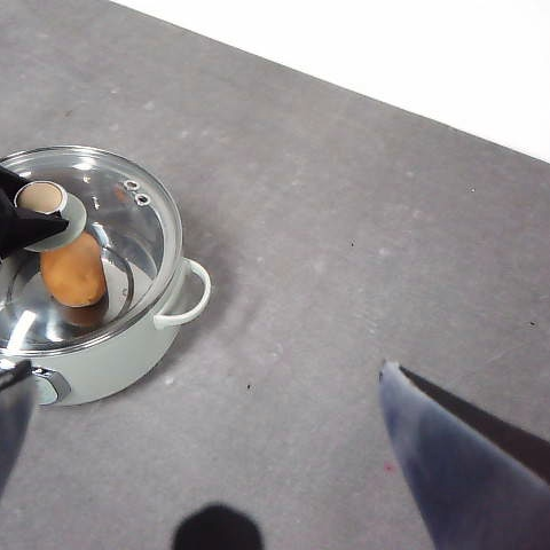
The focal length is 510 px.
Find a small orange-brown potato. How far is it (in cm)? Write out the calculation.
Location: (71, 268)
Edges: (47, 287), (101, 262)
Span in pixels = √((101 − 47)² + (287 − 262)²) = 60 px
True span ≈ 5.8 cm
Distance = focal length × true span ÷ span in pixels = 510 × 5.8 ÷ 60 = 49.3 cm
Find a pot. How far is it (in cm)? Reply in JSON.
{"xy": [0, 317], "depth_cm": 54.5}
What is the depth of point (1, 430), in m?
0.11
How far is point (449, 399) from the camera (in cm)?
10.8
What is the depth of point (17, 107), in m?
0.78
